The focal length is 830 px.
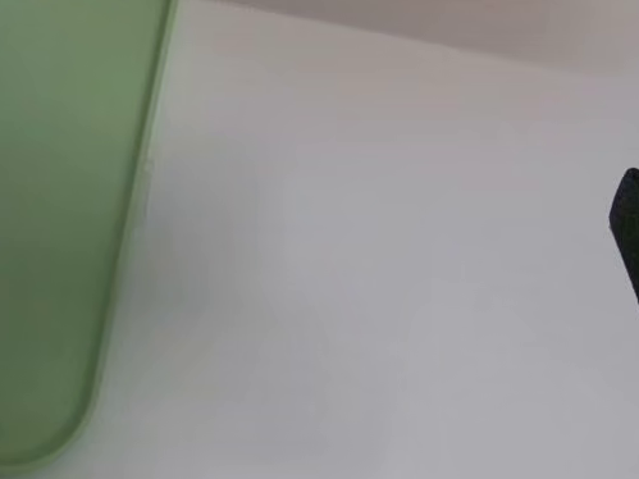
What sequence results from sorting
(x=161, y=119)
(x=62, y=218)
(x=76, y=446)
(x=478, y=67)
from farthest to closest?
(x=478, y=67) > (x=161, y=119) > (x=62, y=218) > (x=76, y=446)

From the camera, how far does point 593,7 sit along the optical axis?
427 mm

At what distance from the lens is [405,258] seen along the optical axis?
14.56 inches

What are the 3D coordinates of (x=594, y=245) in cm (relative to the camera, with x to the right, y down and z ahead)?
(12.2, 0.3, 39.1)

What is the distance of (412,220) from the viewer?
37.6 cm

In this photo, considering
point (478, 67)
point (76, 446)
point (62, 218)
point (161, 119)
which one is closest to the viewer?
point (76, 446)

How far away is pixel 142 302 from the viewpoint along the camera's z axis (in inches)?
13.42

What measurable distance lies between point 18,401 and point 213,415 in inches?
3.07

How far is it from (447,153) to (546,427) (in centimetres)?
12.7

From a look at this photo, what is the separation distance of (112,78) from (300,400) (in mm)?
163

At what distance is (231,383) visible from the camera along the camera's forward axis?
339 millimetres

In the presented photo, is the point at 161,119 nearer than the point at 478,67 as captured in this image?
Yes

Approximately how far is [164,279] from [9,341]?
0.068 meters

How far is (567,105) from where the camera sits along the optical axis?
16.08 inches

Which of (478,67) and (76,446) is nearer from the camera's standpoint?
(76,446)

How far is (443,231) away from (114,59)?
0.166m

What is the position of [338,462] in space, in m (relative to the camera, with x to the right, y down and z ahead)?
(0.007, 0.090, 0.339)

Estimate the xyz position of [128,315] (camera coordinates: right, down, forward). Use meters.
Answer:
(-0.080, 0.032, 0.338)

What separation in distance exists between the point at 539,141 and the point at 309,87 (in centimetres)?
11.0

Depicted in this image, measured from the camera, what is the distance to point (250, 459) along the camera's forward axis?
13.09 inches

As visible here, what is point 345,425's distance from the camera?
13.55 inches

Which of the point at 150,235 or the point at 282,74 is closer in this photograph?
the point at 150,235

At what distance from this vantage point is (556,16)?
1.383 feet
